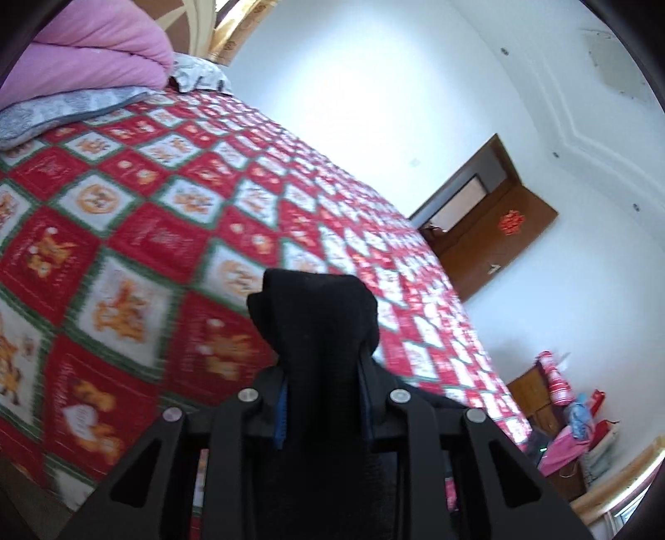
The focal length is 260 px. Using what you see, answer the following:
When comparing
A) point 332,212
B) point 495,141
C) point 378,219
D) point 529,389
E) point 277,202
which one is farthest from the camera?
point 495,141

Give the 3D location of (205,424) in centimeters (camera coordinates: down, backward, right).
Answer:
(4.6, -6.7, -3.9)

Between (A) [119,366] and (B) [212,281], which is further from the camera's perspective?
(B) [212,281]

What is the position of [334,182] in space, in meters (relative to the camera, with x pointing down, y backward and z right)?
(-0.396, -0.942, 0.039)

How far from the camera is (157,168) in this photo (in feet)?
0.904

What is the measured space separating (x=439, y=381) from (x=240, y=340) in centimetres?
40.0

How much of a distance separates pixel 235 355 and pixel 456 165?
2.962m

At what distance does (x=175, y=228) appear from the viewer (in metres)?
0.241

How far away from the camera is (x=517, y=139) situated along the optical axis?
2.037 m

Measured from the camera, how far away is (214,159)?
0.413 metres

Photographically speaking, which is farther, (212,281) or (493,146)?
(493,146)

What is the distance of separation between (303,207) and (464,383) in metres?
0.553

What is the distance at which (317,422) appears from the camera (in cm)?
9.4

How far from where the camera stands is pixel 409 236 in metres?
1.304

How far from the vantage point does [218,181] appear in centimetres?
36.8

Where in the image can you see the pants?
(316, 332)

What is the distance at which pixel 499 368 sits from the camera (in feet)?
6.568

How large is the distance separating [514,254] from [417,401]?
3053mm
